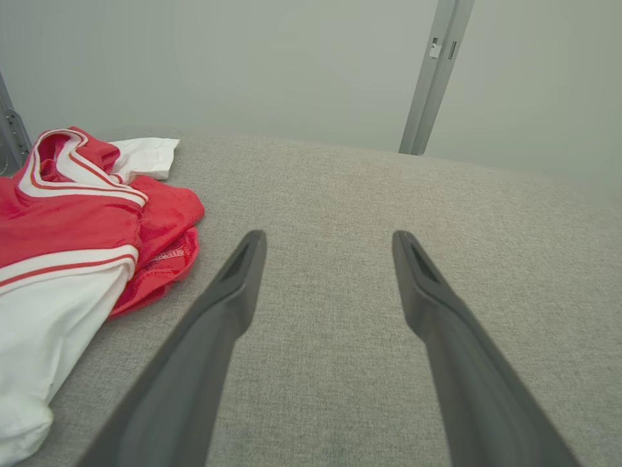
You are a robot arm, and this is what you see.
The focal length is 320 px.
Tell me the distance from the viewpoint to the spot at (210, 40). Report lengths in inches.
I'd estimate 23.1 in.

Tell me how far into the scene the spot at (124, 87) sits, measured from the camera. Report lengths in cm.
It's roughly 64.8 cm from the lens.

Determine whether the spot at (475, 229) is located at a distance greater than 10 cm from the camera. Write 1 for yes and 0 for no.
1

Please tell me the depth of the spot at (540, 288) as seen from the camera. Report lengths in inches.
Maybe 9.9 in.

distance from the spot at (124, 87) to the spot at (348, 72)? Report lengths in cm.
I get 46.6 cm.

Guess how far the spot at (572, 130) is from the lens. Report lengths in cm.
Around 68.0 cm.

